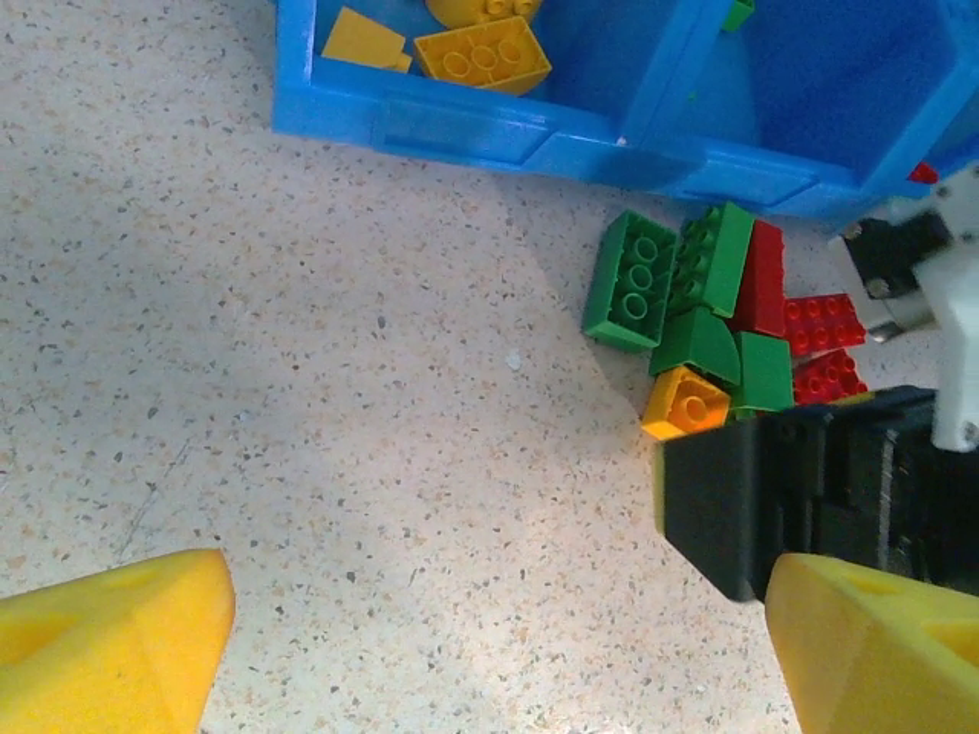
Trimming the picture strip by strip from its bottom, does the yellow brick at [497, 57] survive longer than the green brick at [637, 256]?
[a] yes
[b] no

[a]

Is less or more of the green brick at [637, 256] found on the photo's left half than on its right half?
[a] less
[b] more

[a]

